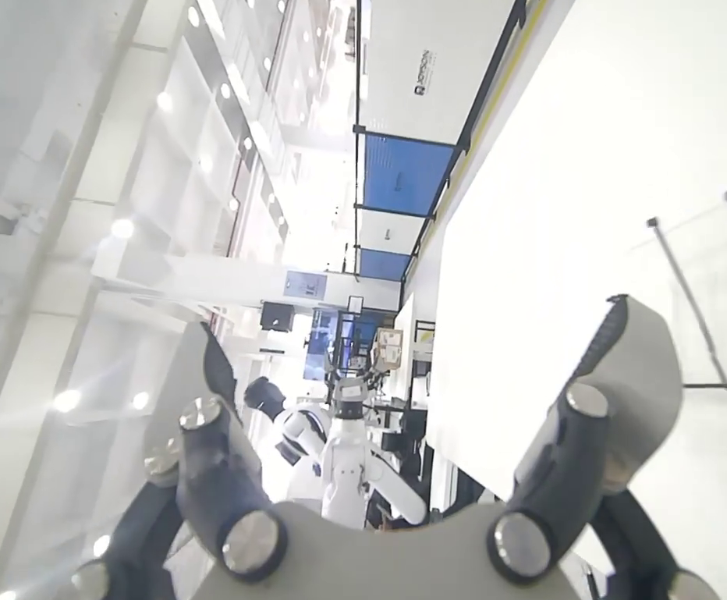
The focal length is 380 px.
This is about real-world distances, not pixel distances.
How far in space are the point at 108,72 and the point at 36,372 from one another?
4527mm

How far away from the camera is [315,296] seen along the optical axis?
596.7cm

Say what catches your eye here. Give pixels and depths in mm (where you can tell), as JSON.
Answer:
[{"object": "table", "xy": [597, 104], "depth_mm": 318}, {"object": "zip ties", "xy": [690, 299]}]

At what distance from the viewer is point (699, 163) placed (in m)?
0.203

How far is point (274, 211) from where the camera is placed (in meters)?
7.606

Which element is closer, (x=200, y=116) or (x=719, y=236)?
(x=719, y=236)

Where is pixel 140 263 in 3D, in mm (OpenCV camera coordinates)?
(-3230, -546, 5513)

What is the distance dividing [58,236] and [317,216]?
3946 millimetres

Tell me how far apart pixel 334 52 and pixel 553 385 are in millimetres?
8308

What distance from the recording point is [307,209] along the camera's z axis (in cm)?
722.2

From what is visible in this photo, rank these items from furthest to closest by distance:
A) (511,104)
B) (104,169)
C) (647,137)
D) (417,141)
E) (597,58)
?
(104,169), (417,141), (511,104), (597,58), (647,137)

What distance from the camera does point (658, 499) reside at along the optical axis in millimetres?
200

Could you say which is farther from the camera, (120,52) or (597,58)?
(120,52)

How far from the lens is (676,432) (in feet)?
0.637

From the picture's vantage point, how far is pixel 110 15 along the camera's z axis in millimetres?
5603

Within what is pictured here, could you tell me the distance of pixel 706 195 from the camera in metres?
0.195

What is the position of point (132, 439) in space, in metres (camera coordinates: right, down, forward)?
(-3.787, 2.334, 6.202)

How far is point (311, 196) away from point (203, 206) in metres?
2.027
